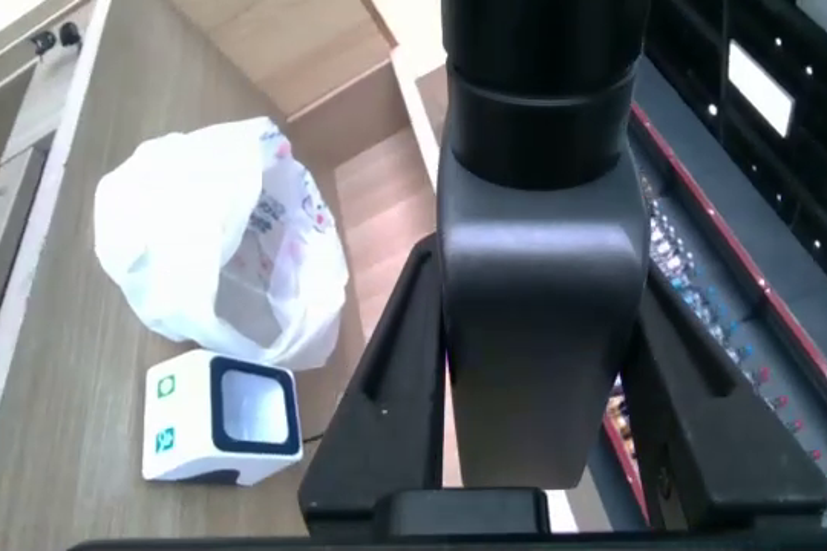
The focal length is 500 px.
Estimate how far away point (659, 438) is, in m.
0.085
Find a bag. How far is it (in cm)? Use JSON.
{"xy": [218, 250], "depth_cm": 42.6}
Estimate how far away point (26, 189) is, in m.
0.509
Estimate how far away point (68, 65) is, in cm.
61.8
